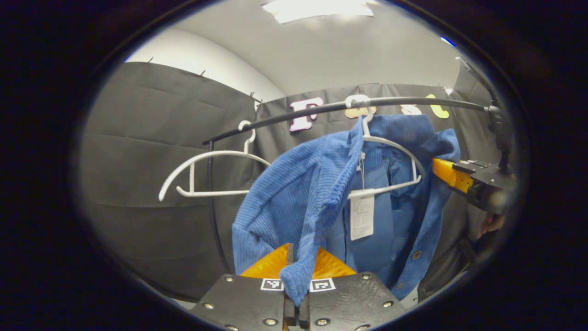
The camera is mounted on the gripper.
(1) nearer the camera? point [304, 82] or point [383, 128]
Solution: Point [383, 128].
(2) Please tell me the depth of point [329, 119] as seen from the camera. In cm, please.
Solution: 98.4 centimetres.
(3) Can the camera see the blue corduroy jacket right now? Return a boolean.
Solution: True
